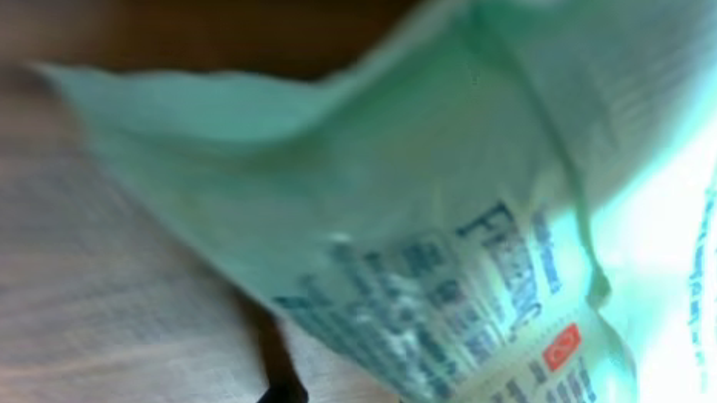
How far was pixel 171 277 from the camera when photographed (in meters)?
0.070

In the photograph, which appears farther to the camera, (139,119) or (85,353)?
(85,353)

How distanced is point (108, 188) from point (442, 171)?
0.132 ft

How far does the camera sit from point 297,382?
3.68 inches

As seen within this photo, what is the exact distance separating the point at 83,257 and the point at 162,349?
0.023 metres

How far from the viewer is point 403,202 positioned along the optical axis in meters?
0.064

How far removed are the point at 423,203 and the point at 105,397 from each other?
0.221 ft

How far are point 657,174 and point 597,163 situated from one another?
0.011 meters

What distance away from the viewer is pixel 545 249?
7.3 centimetres

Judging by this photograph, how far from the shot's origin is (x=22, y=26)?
46 mm

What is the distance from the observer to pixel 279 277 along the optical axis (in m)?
0.071

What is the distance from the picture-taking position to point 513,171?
6.4 cm

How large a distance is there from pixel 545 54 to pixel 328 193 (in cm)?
3.0

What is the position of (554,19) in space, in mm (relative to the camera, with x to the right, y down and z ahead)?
(21, -20, 55)

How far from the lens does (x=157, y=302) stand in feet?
0.239

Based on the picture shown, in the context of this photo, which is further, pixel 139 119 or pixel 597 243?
pixel 597 243

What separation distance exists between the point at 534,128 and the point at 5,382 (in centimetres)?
9.0

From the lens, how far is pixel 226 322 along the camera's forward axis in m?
0.078

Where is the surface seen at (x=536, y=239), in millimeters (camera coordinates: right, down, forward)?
(25, 5, 71)

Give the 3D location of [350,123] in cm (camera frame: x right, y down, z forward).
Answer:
(-0.1, -0.9, 5.8)
